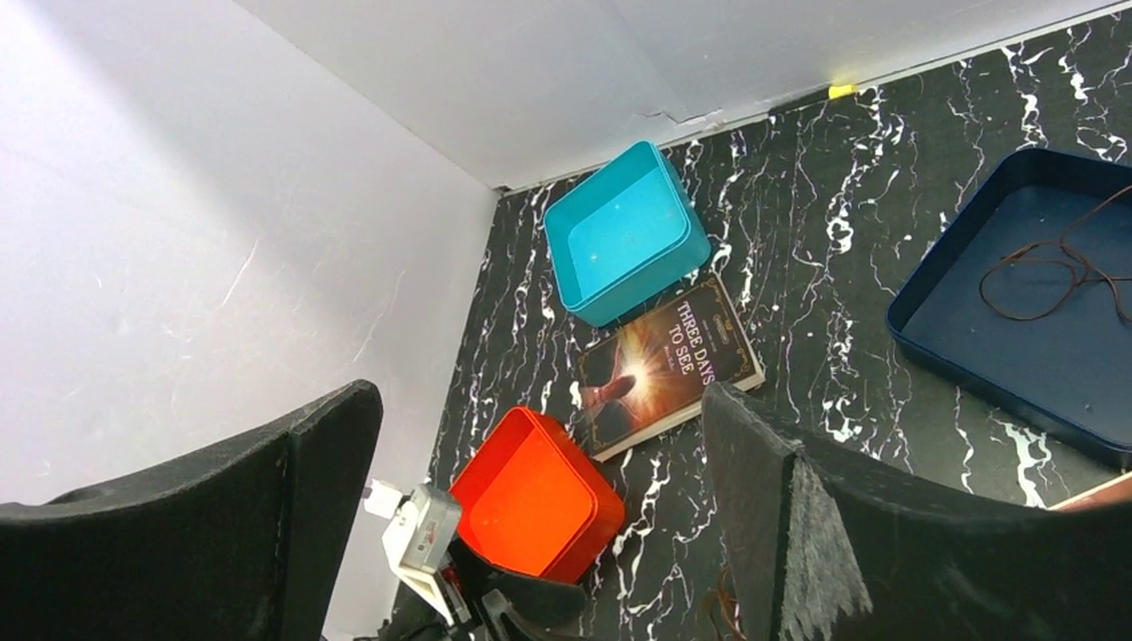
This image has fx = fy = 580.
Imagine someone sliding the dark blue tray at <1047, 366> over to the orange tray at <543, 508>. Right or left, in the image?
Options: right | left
left
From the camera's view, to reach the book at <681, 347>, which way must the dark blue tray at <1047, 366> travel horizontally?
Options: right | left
left
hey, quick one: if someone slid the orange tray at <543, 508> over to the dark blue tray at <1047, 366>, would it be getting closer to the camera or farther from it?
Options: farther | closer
closer
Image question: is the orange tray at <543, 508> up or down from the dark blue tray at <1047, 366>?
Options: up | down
down
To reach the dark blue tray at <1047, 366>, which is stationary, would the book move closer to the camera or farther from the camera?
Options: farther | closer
closer
